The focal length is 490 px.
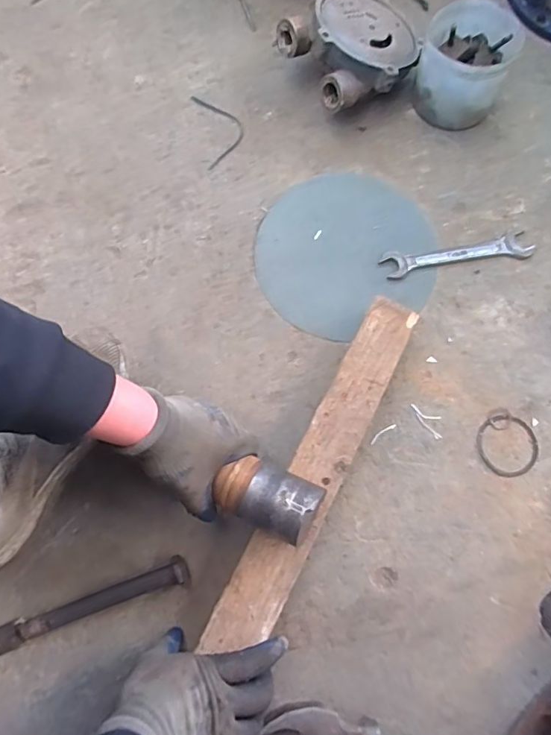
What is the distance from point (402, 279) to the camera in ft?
2.169

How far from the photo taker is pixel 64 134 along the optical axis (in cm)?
73.0

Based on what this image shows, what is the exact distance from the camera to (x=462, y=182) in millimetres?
699

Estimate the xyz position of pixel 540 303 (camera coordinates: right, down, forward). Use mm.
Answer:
(363, -88, 651)

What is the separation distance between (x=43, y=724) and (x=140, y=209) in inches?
24.66

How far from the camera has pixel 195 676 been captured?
47.5cm

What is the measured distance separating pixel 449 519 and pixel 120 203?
23.94 inches

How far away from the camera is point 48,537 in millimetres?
591

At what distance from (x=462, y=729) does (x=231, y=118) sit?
839 millimetres

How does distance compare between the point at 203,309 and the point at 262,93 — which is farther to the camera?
the point at 262,93

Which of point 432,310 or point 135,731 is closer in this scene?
point 135,731

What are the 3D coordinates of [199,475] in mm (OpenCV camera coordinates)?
(-73, 104, 481)

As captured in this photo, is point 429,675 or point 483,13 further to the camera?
point 483,13

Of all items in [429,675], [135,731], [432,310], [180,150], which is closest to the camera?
[135,731]

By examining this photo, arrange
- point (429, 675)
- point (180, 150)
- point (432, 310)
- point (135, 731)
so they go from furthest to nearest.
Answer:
point (180, 150) → point (432, 310) → point (429, 675) → point (135, 731)

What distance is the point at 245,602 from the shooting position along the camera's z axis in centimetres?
52.7

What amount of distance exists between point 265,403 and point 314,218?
272mm

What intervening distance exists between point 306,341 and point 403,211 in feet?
0.791

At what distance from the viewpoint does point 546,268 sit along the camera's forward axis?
0.663m

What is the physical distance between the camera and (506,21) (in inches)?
25.44

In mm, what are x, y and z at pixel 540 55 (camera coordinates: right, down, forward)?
(427, -504, 752)

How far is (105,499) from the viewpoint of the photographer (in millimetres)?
606

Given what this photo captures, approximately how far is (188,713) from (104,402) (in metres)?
0.289
